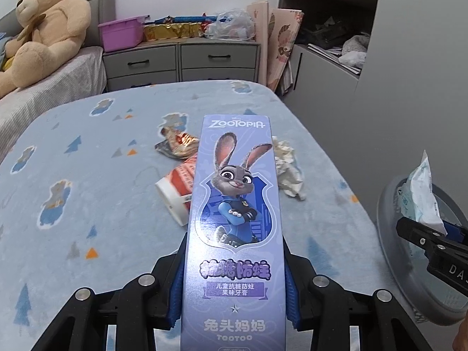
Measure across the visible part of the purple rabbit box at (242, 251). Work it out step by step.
Physical size ≈ 4.2 cm
Endpoints: (186, 250), (283, 252)
Size in the image = √((283 - 186)² + (252 - 250)²) = 97 px
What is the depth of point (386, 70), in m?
0.492
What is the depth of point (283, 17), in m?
1.051
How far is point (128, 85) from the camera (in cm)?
108.3
